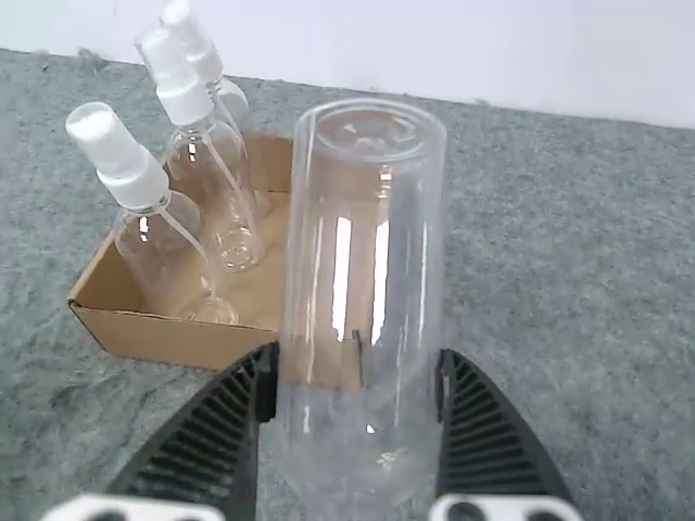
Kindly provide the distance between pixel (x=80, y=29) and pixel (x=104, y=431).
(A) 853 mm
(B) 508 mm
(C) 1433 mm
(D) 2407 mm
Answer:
(B)
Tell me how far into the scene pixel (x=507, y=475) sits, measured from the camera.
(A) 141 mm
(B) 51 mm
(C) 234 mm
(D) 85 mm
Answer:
(D)
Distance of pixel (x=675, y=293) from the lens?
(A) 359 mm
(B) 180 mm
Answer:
(A)
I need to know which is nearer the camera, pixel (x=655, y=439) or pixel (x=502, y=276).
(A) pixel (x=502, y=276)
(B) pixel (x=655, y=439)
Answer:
(B)
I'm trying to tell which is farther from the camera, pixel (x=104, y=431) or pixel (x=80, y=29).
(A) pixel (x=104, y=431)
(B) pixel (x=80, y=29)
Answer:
(B)
